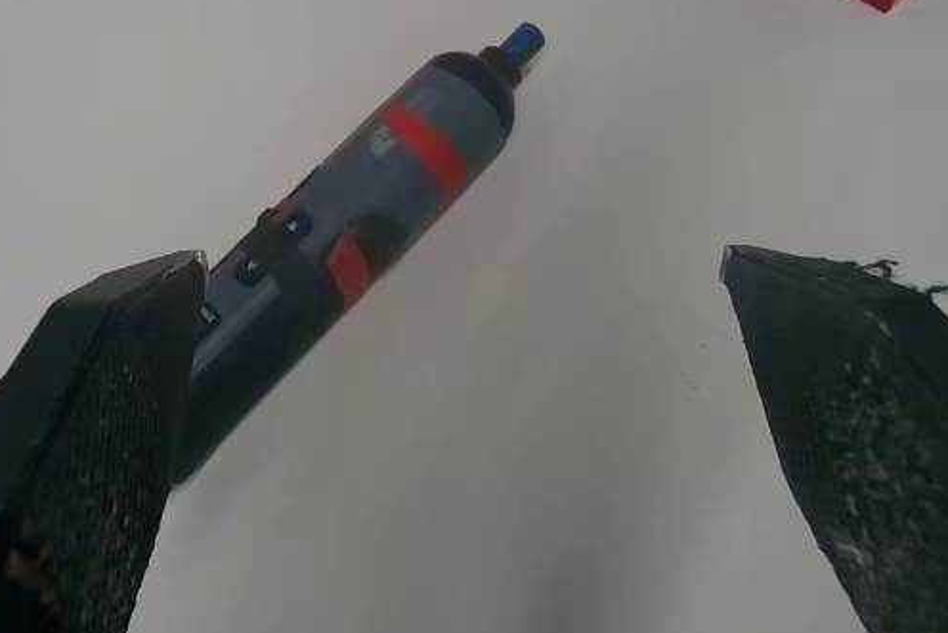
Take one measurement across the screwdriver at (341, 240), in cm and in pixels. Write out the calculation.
True size ≈ 3.2 cm
Edges: (292, 193), (379, 277)
Size in pixels = √((379 - 292)² + (277 - 193)²) = 121 px
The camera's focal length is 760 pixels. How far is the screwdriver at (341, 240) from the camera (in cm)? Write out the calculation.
Distance from the camera = focal length · true size / size in pixels = 760 · 3.2 / 121 = 20.1 cm
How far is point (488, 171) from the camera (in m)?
0.234
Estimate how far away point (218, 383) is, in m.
0.177
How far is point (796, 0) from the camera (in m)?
0.249
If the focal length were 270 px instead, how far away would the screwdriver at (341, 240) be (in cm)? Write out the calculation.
Distance from the camera = focal length · true size / size in pixels = 270 · 3.2 / 121 = 7.1 cm
